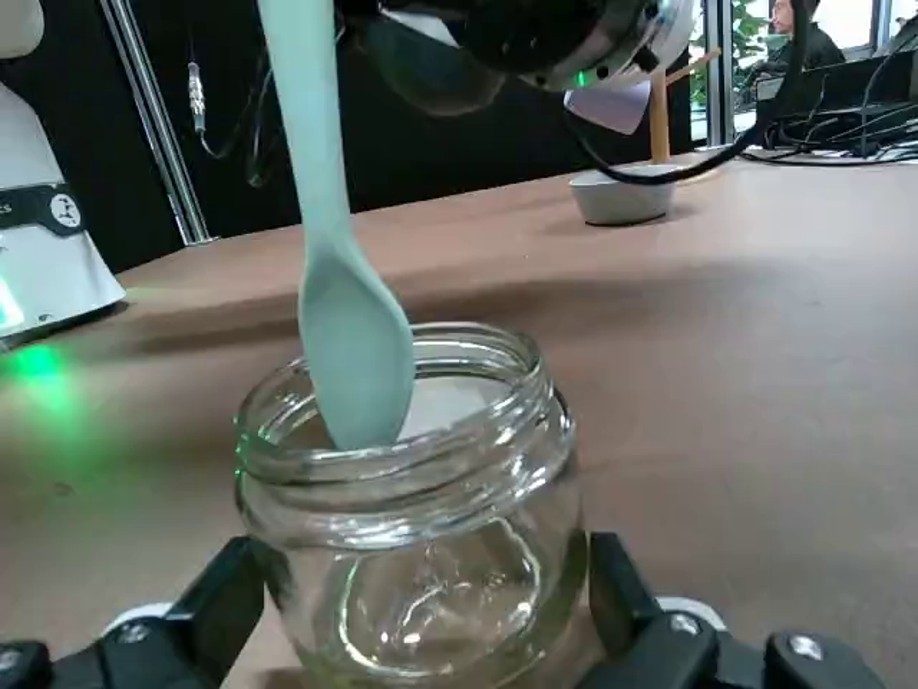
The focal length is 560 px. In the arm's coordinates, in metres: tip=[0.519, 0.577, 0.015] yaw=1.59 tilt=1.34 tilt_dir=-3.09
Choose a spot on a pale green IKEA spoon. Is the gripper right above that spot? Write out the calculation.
Pale green IKEA spoon: at (339, 286)
Where the gripper would land: (430, 541)
Offset right in the picture ≈ -0.006 m
Offset up in the picture ≈ -0.002 m
Picture right, in the arm's axes = (cos(yaw), sin(yaw)) = (cos(1.59), sin(1.59)) = (-0.019, 1.000)
Picture up, in the arm's axes = (-sin(yaw), cos(yaw)) = (-1.000, -0.019)
Move = offset right × picture right + offset up × picture up = -0.006 × (-0.019, 1.000) + (-0.002) × (-1.000, -0.019) = (0.002, -0.006) m
Goal = tip + move = (0.519, 0.577) + (0.002, -0.006) = (0.521, 0.571) m
Distance to move = √(0.002² + (-0.006)²) = 0.006 m
Lined up (within 0.02 m)? 0.006 < 0.02, so yes
